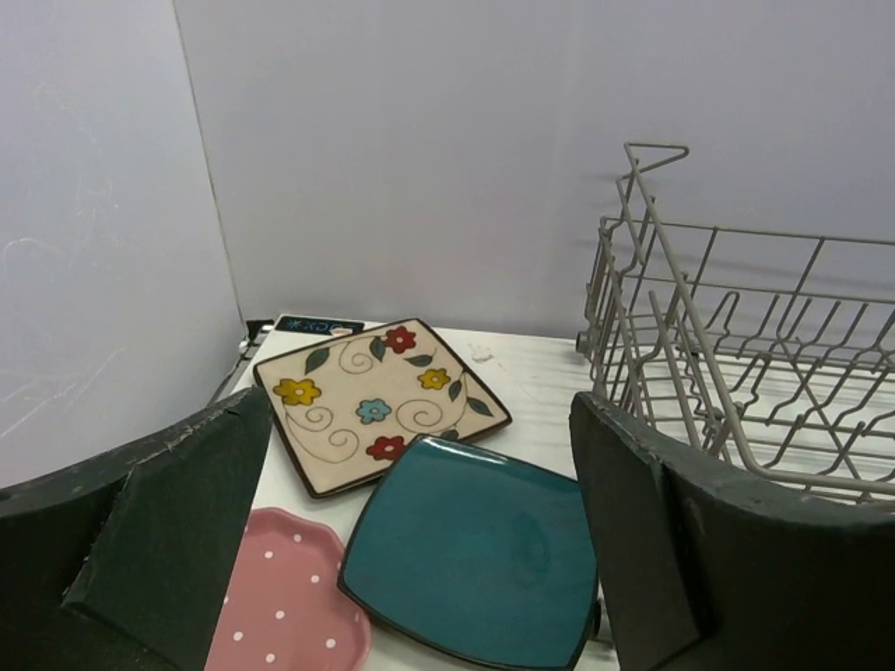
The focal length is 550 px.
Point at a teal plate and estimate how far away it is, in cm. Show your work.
Location: (470, 551)
Edges: (361, 516), (594, 594)
Apparent size = sqrt((594 - 361)**2 + (594 - 516)**2) = 246 px
Real size ~ 18.5 cm
Distance = focal length * real size / apparent size = 550 * 18.5 / 246 = 41.4 cm
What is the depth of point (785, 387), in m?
0.600
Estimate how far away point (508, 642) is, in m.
0.366
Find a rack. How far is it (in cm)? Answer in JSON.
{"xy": [737, 341], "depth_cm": 65.5}
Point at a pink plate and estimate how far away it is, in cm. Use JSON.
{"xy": [287, 618], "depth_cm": 38.5}
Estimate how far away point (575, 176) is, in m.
0.579
